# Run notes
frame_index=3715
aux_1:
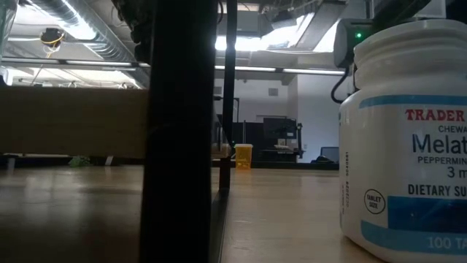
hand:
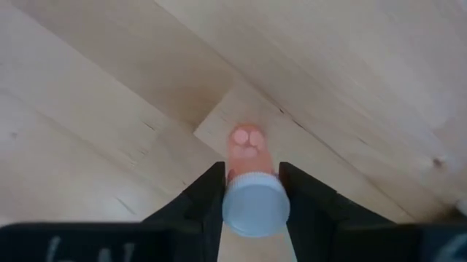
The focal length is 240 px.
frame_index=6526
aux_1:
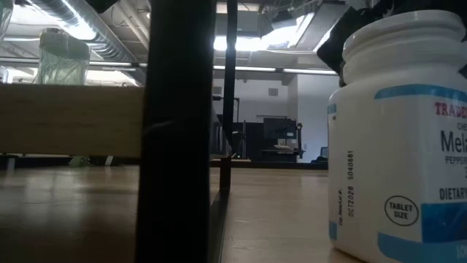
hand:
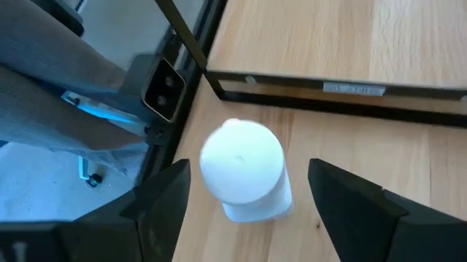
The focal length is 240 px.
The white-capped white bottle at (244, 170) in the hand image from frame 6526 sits 3.9 inches from the camera.
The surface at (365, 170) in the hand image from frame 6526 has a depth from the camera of 6.6 inches.
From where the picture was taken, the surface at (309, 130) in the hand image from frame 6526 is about 7.4 inches away.
